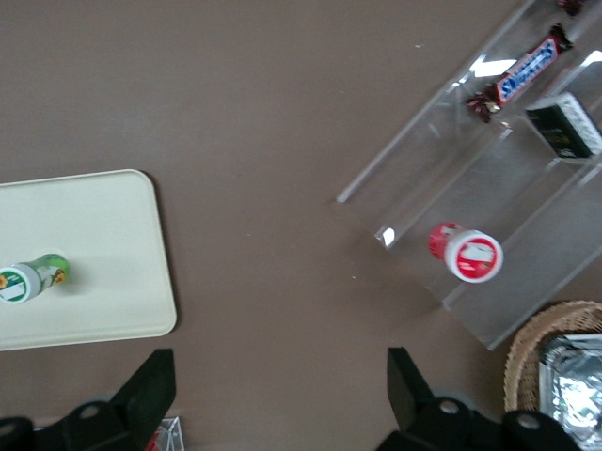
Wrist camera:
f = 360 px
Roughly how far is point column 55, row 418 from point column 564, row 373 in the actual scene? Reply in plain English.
Around 31.7 in.

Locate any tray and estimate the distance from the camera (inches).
column 103, row 254, 22.2 in

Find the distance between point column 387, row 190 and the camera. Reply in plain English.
It's about 21.2 in away.

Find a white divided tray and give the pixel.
I can't answer that: there isn't a white divided tray in the photo.

